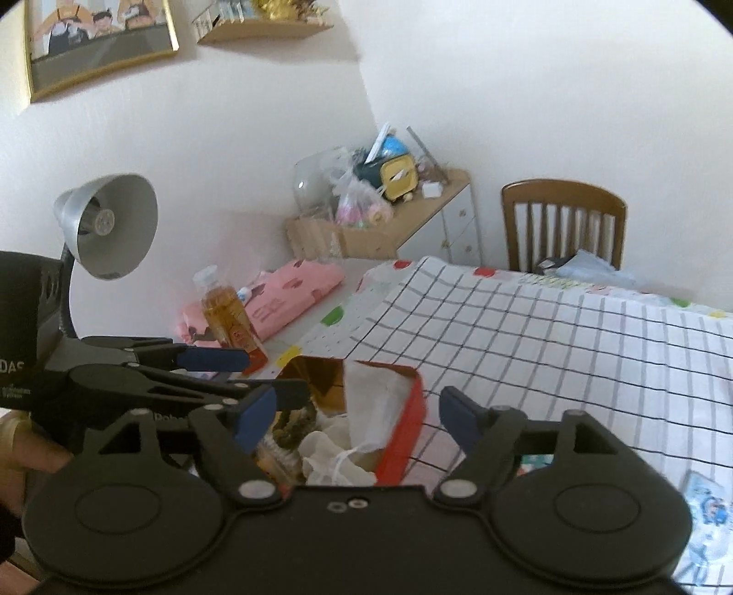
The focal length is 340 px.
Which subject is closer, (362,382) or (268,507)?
(268,507)

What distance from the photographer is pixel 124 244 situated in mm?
377

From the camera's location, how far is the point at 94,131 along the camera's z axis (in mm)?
474

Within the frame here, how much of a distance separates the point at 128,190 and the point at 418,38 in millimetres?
1112

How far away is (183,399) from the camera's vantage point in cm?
13.2

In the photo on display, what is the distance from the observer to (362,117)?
1.148 m

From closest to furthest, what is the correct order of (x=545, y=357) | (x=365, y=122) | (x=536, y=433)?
1. (x=536, y=433)
2. (x=545, y=357)
3. (x=365, y=122)

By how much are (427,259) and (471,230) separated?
2.074ft

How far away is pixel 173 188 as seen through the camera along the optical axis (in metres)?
0.667

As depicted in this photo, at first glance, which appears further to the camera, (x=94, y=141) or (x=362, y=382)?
(x=94, y=141)

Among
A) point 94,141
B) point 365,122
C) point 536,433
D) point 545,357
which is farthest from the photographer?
point 365,122

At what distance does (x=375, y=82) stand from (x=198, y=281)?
1.092 metres

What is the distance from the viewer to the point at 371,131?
120.1 cm

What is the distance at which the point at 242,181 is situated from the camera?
81.4 cm

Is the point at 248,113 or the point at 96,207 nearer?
the point at 96,207

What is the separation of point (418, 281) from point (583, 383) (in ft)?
1.143

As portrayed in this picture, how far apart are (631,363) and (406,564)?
18.37 inches

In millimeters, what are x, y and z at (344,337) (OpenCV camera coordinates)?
(-29, 42, 576)

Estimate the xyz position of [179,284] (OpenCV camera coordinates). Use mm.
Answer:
(-429, -66, 723)

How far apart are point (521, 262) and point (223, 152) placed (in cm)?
107.9

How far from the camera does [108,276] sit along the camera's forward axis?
0.355m

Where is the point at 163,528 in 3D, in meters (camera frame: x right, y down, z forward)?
(-0.032, 0.035, 0.040)

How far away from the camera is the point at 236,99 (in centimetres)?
73.9
